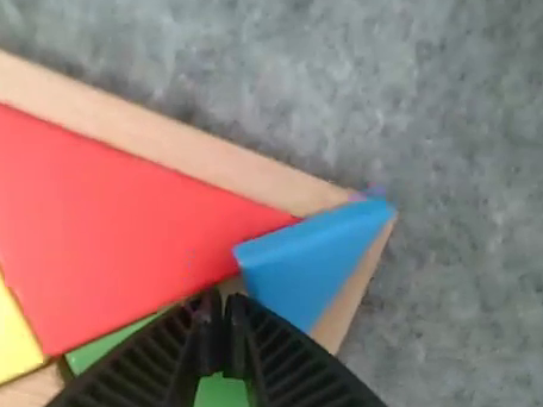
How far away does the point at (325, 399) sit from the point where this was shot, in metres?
0.093 m.
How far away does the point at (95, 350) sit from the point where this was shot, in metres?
0.124 m.
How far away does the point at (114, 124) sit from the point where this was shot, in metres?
0.115 m.
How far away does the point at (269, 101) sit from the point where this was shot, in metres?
0.128 m.
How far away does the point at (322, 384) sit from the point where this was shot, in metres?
0.097 m.
